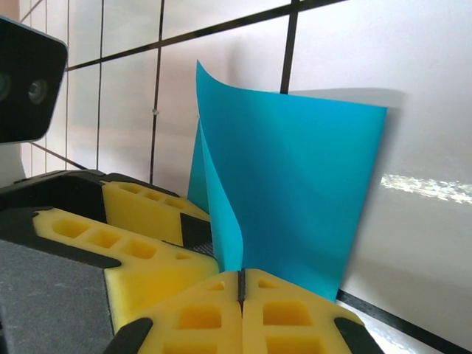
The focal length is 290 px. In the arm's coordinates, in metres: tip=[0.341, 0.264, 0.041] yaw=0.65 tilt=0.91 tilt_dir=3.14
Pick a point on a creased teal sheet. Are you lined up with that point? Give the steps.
Creased teal sheet: at (284, 161)
Going straight down, the gripper lands at: (291, 270)
Error right in the picture ≈ 0.000 m
Error up in the picture ≈ 0.041 m
Picture right, in the arm's axes = (cos(yaw), sin(yaw)) = (cos(0.65), sin(0.65)) = (0.796, 0.605)
Picture up, in the arm's axes = (-sin(yaw), cos(yaw)) = (-0.605, 0.796)
Move = error right × picture right + error up × picture up = 0.000 × (0.796, 0.605) + 0.041 × (-0.605, 0.796) = (-0.025, 0.033) m
New position = tip + move = (0.341, 0.264) + (-0.025, 0.033) = (0.316, 0.297) m
Distance to move = √((-0.025)² + 0.033²) = 0.041 m
Lined up (within 0.02 m)? 0.041 ≥ 0.02, so no
